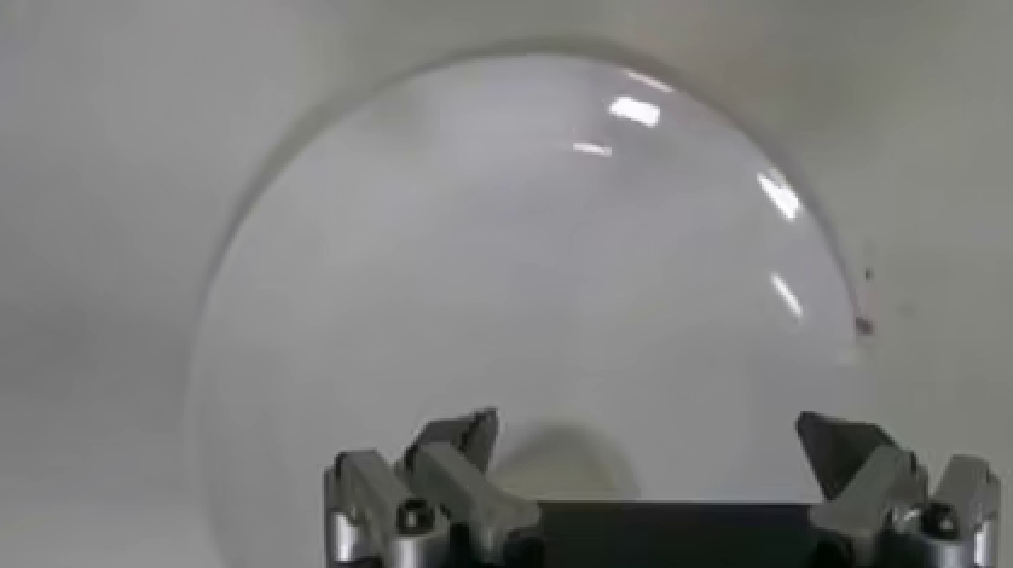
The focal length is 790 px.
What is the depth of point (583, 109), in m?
0.396
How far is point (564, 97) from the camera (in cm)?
39.2
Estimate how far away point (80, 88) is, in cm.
35.4
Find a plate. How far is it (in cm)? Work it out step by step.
Position in the image: (436, 276)
Edge pixels: (197, 449), (817, 208)
Apparent size = sqrt((817 - 197)^2 + (449 - 208)^2) = 665 px
Physical size ≈ 31.9 cm
Distance = focal length * physical size / apparent size = 790 * 31.9 / 665 = 37.9 cm
